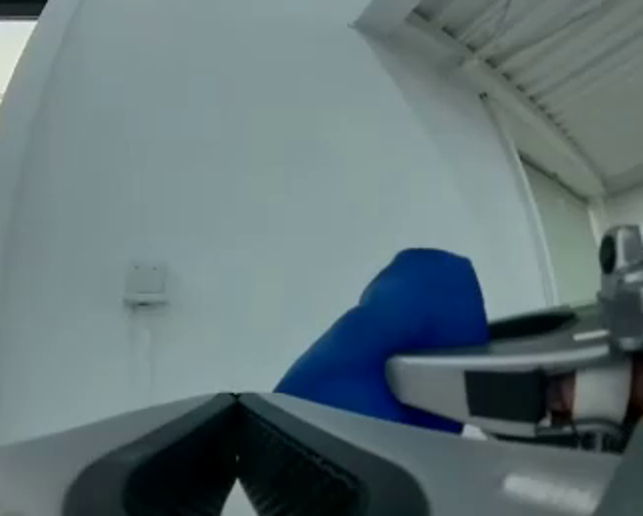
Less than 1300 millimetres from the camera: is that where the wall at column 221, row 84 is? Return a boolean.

True

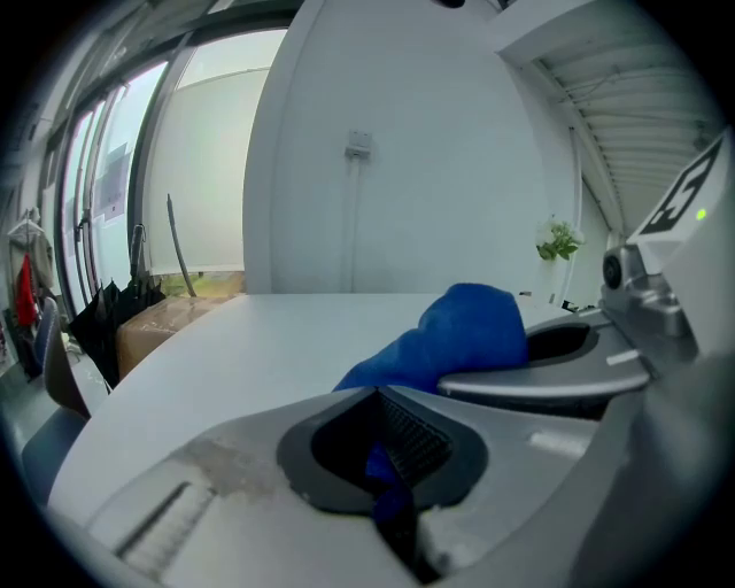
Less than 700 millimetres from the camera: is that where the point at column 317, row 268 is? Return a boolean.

True

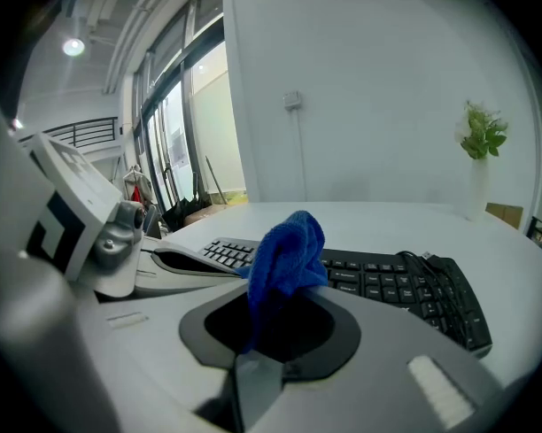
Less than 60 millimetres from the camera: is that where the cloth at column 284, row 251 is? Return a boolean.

False

